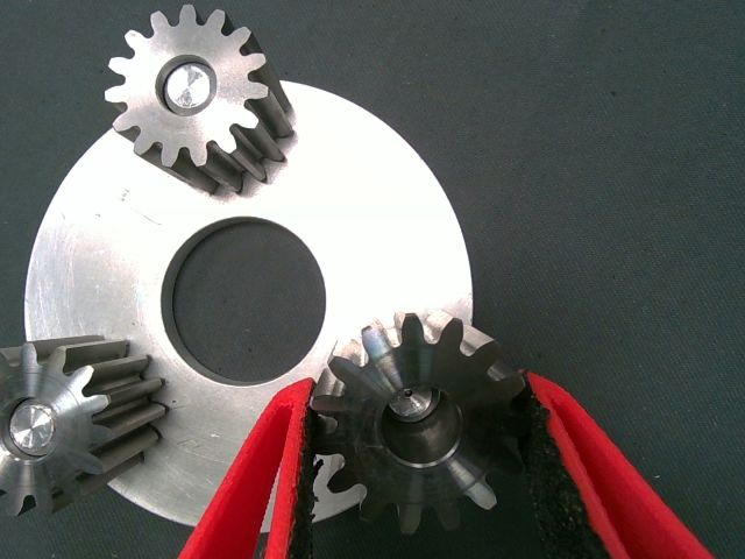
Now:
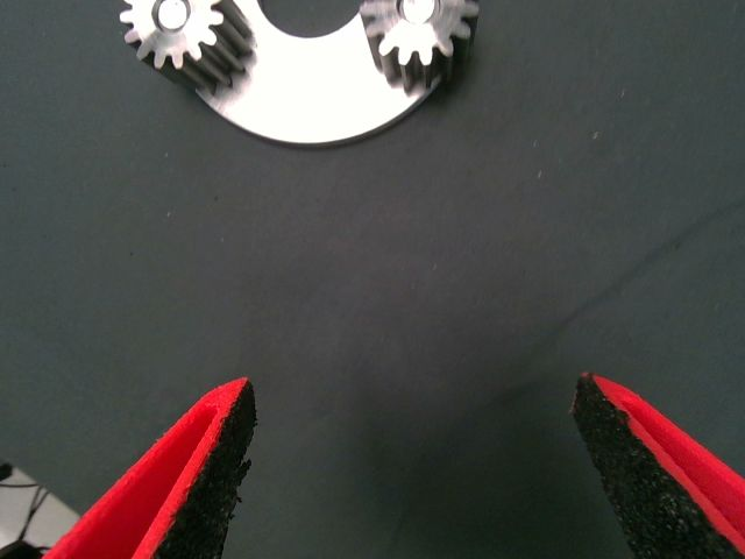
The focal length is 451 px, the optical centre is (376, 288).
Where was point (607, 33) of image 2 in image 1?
[653, 333]
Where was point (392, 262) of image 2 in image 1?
out of view
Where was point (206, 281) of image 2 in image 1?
out of view
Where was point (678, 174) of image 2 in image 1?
out of view
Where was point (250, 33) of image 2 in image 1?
[166, 385]
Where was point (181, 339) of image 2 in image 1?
out of view
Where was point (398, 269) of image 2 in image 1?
out of view
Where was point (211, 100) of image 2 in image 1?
[118, 484]
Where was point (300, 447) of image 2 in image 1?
out of view
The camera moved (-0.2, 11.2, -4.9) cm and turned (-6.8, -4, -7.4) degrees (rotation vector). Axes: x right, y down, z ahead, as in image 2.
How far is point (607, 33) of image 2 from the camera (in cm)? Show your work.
In image 1: (653, 333)
Lens distortion: small
Corrected for the turn = (653, 333) rotated by (6.8, 4, 7.4) degrees = (690, 319)
Shift in y = 319 - 33 = 286 px
Pixels from centre = 319 - 288 = 31 px
Depth = (focal length × move down - pixels from centre × move ahead) / shift = (451 × 11.2 - 31 × (-4.9)) / 286 = (5051.2 - (-151.9)) / 286 = 5203.1 / 286 = 18.2 cm
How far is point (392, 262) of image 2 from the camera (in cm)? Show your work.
In image 1: out of view, so can't triangulate
Estimated depth ≈ 19.1 cm
